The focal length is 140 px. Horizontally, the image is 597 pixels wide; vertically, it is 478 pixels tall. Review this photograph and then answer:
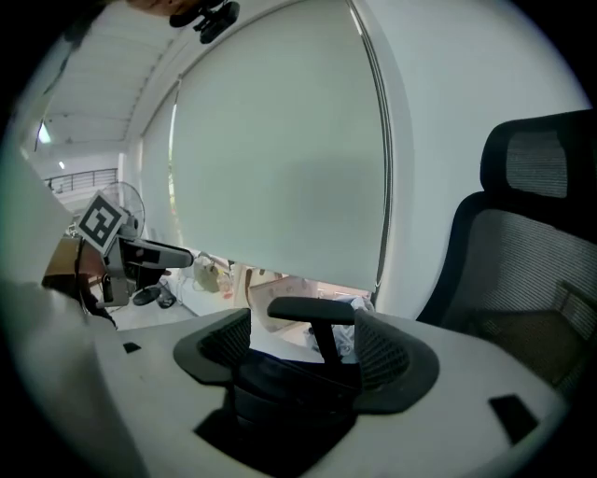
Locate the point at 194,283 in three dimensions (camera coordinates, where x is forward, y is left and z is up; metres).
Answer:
(1.001, 0.895, -0.357)

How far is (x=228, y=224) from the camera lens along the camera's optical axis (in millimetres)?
850

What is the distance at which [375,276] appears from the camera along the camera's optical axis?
0.54 m

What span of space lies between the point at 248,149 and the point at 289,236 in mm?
526

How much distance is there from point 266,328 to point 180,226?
1.38m

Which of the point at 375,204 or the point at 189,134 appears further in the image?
the point at 189,134

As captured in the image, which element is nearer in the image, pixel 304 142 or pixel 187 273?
pixel 304 142

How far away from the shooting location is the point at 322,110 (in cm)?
48.1

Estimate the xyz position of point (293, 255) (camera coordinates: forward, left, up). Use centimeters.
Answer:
(68.4, 3.7, -7.0)

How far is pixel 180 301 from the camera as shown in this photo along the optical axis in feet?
2.93

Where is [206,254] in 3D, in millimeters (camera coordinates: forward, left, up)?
(1061, 794, -114)

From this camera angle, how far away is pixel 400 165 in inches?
15.14

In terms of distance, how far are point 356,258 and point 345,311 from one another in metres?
0.25

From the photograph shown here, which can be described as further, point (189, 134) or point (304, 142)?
point (189, 134)

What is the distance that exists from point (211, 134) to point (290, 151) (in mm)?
688

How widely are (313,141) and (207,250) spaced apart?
109.9 centimetres

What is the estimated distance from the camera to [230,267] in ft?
2.95

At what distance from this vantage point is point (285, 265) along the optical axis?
2.342 ft

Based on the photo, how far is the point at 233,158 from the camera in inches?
28.16

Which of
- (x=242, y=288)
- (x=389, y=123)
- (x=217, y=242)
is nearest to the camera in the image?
(x=389, y=123)

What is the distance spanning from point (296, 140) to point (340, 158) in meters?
0.22

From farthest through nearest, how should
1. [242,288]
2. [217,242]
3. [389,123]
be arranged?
[217,242] → [242,288] → [389,123]

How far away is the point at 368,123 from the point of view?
0.43m
